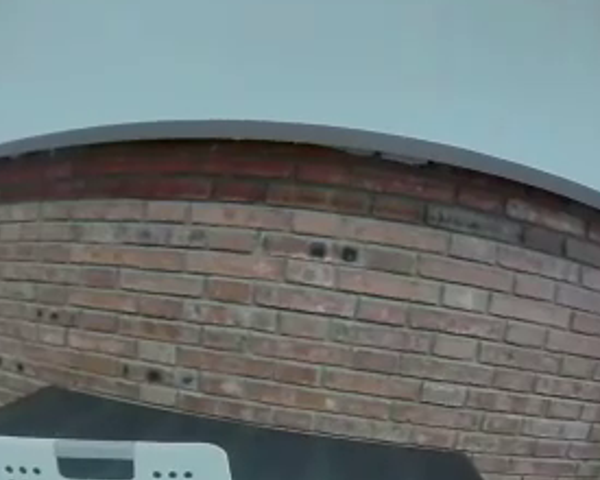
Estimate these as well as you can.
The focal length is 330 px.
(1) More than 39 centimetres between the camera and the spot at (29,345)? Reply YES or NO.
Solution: YES
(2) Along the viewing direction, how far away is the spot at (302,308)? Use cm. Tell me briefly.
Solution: Seen from the camera, the spot at (302,308) lies at a depth of 74.6 centimetres.
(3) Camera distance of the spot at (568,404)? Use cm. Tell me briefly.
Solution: Looking through the camera, the spot at (568,404) is about 64.6 centimetres away.
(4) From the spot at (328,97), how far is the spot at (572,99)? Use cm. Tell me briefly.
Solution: The spot at (328,97) and the spot at (572,99) are 52.7 centimetres apart.
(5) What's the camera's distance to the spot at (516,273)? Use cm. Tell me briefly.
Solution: In camera coordinates, the spot at (516,273) has a depth of 70.8 centimetres.
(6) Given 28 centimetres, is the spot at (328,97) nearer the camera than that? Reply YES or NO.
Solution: NO
